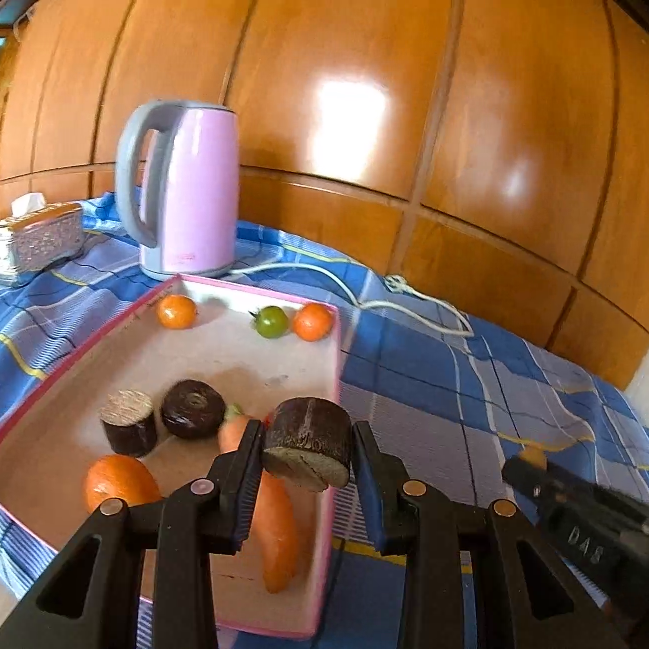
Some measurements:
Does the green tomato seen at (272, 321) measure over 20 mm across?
yes
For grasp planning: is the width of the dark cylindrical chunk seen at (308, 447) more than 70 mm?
no
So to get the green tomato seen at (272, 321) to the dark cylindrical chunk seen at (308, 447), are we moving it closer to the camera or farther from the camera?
closer
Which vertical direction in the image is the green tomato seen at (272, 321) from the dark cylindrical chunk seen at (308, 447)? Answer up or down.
up
